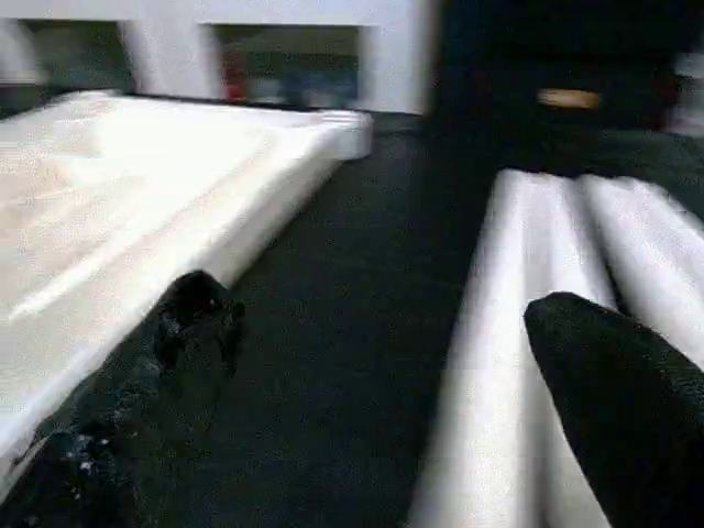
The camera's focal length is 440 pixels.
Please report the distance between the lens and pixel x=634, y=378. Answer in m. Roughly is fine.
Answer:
0.06
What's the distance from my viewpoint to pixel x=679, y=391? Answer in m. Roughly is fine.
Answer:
0.06
